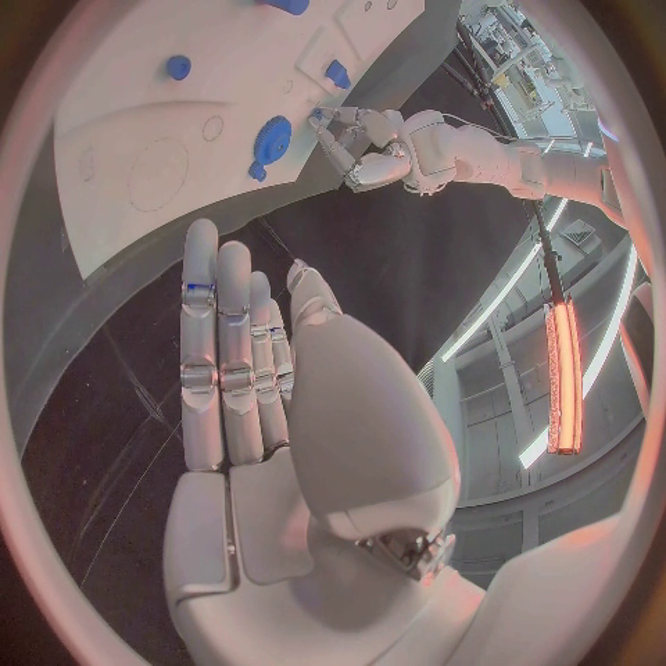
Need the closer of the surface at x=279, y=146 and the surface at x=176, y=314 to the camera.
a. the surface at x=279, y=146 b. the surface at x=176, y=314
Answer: a
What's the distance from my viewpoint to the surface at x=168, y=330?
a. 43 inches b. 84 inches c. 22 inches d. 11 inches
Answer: c
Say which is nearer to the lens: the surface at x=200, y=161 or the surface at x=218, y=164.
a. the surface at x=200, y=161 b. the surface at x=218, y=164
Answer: a
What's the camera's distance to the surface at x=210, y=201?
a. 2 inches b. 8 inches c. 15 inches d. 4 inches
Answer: b
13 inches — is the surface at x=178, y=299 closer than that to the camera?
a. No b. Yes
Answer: a
